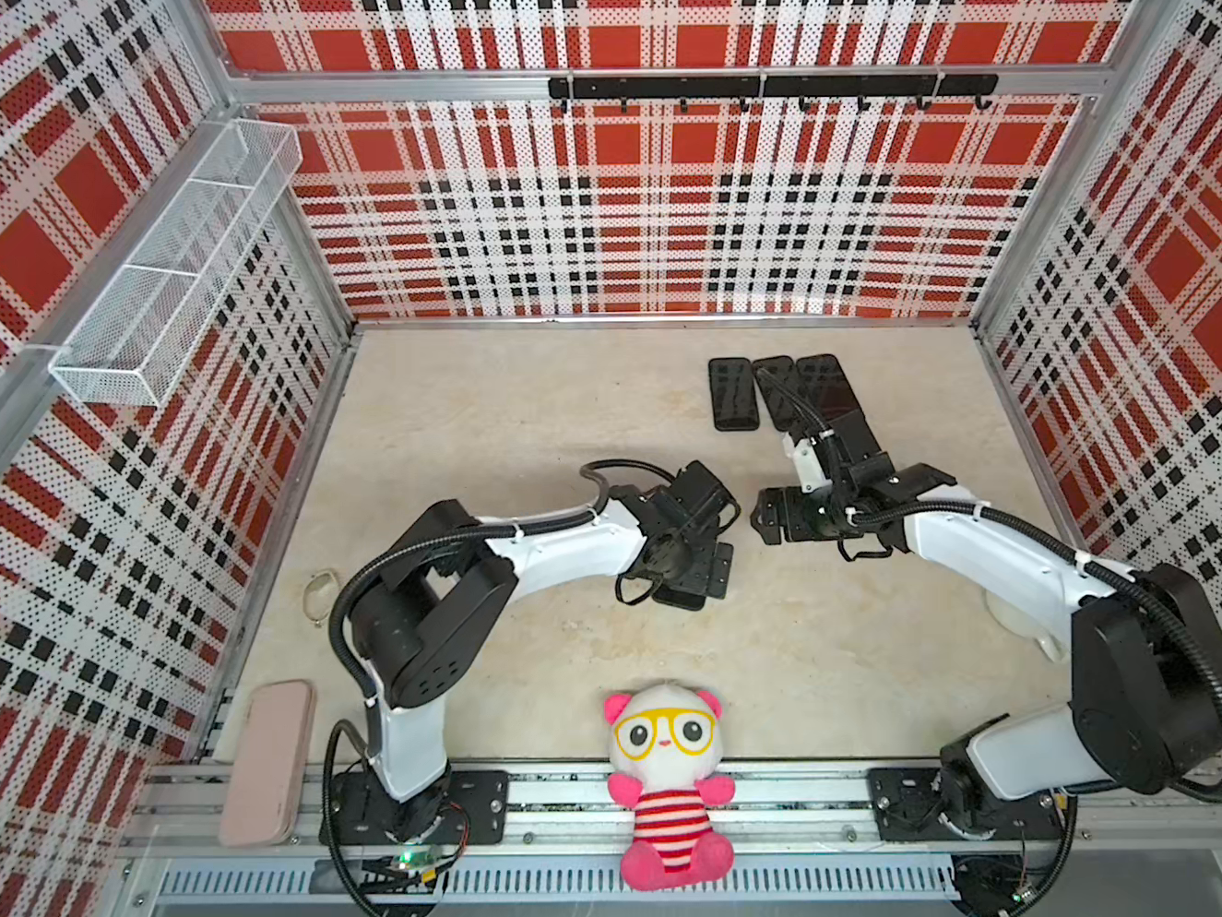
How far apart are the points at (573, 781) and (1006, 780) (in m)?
0.45
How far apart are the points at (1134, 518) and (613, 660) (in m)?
0.72
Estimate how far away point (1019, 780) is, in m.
0.59
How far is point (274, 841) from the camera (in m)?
0.71
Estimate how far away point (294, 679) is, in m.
0.83
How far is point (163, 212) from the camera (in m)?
0.76
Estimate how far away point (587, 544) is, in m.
0.58
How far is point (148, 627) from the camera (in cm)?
77.7
